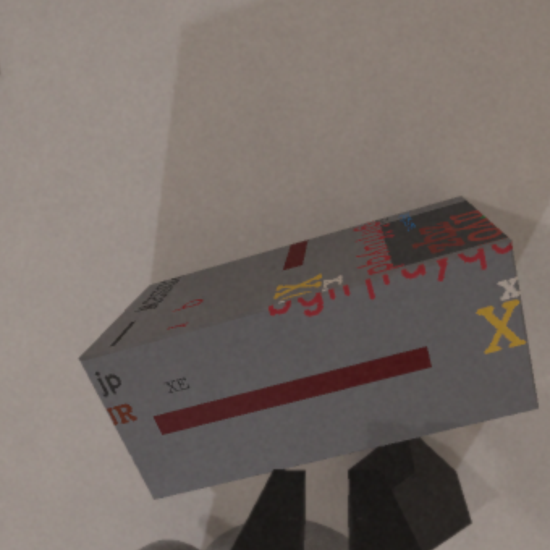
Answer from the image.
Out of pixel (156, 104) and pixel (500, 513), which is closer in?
Pixel (156, 104).
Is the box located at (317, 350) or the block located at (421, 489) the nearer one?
The box.
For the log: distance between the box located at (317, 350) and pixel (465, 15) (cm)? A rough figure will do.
11 cm.
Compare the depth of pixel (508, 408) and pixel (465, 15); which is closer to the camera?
Pixel (508, 408).
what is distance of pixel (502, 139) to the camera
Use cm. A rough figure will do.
18 cm.
